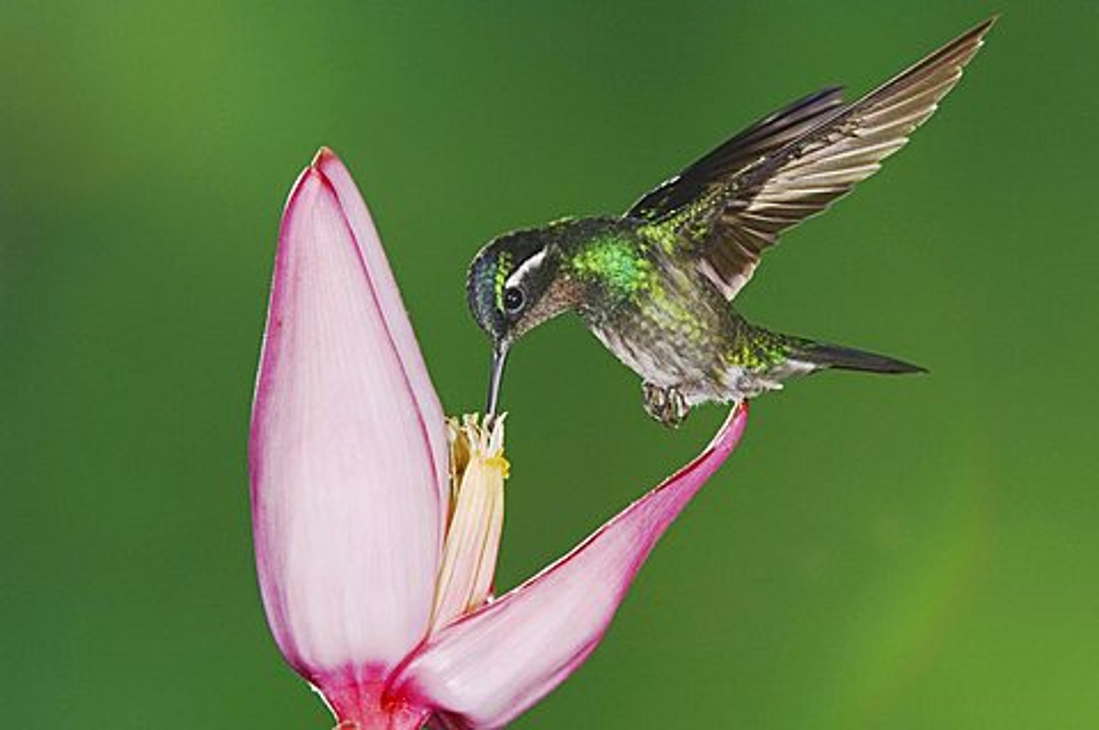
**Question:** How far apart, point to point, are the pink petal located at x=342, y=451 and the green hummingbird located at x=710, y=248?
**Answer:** approx. 11.8 cm

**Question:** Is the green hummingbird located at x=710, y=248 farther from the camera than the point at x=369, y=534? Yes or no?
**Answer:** yes

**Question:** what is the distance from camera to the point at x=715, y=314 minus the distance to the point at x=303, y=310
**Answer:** approx. 7.9 cm

